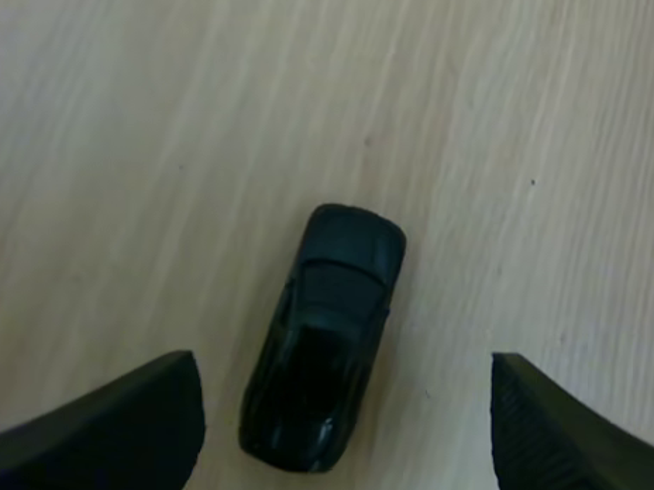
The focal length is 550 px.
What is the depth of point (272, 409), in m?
0.127
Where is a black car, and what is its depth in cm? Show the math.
Location: (323, 337)
Opposite edges: (279, 468), (365, 210)
Size in the image = √((365 - 279)² + (468 - 210)²) = 272 px
Actual size ≈ 6.6 cm
Depth = focal length × actual size / size in the image = 550 × 6.6 / 272 = 13.3 cm
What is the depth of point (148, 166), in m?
0.151
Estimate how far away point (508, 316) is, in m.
0.161
